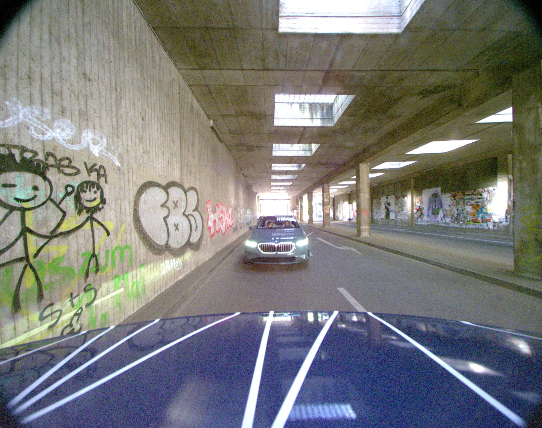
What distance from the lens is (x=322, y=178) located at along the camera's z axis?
17.6 meters

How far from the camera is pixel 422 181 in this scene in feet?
54.6

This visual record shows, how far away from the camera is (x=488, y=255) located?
6.62 m

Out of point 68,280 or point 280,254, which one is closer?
point 68,280

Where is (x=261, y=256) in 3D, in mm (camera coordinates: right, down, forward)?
(-280, 1048, 4994)

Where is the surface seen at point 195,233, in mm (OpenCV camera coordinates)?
(-2177, 493, 5398)

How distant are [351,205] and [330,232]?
19588 mm

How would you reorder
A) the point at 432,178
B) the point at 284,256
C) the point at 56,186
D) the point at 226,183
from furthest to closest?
1. the point at 432,178
2. the point at 226,183
3. the point at 284,256
4. the point at 56,186

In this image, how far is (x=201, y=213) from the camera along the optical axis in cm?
586

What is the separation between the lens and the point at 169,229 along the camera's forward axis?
13.2 ft

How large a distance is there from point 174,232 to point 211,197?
111 inches

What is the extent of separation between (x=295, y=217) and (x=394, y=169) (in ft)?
80.2

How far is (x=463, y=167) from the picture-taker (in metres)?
12.9

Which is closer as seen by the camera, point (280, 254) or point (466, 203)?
point (280, 254)

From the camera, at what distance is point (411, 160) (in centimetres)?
1211

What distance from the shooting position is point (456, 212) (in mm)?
13712

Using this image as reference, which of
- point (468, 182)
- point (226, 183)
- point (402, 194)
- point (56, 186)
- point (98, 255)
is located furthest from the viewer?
point (402, 194)

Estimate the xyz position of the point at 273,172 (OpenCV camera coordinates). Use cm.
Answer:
(14, -342, 1506)

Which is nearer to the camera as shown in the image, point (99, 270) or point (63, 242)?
point (63, 242)

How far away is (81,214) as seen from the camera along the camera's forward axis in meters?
2.14

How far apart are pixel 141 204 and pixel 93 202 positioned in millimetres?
816

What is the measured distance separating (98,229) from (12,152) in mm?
1040

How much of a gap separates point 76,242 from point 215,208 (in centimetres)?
539
